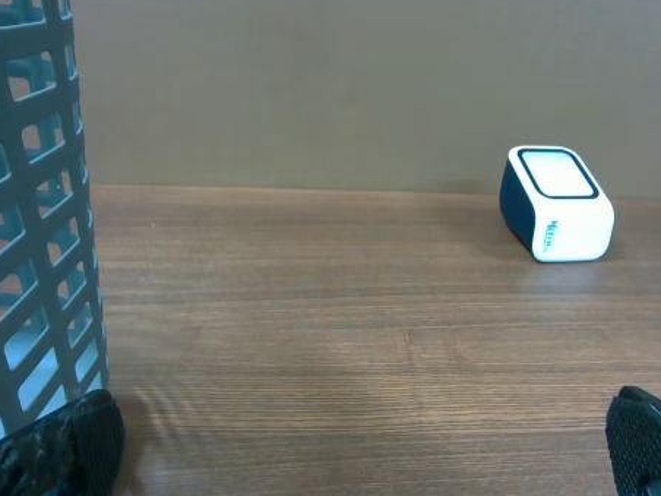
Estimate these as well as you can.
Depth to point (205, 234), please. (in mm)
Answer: About 508 mm
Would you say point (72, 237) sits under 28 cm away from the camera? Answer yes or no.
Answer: Yes
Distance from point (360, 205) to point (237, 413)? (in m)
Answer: About 0.327 m
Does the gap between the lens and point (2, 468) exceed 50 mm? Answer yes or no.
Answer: Yes
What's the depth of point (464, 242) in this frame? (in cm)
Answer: About 50.6 cm
